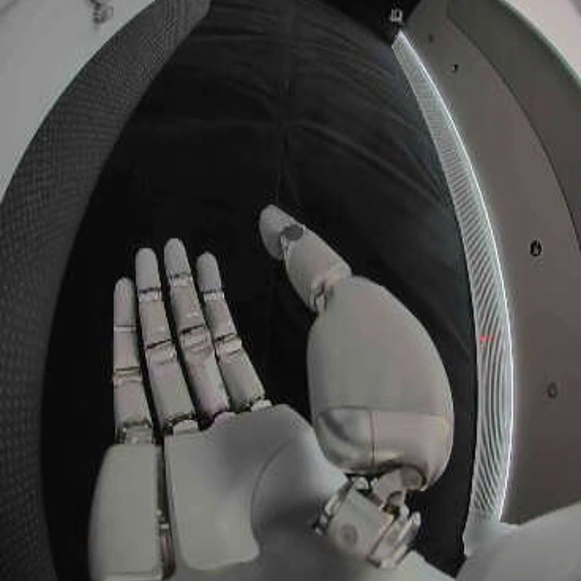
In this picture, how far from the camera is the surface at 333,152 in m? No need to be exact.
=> 0.83 m
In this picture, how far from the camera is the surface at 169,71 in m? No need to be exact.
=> 0.59 m
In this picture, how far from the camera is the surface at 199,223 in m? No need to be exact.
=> 0.57 m
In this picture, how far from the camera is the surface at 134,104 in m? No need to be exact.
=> 0.25 m
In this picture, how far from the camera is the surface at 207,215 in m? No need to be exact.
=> 0.58 m
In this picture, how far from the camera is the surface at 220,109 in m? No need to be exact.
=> 0.66 m
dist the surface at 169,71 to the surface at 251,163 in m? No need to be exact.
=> 0.51 m
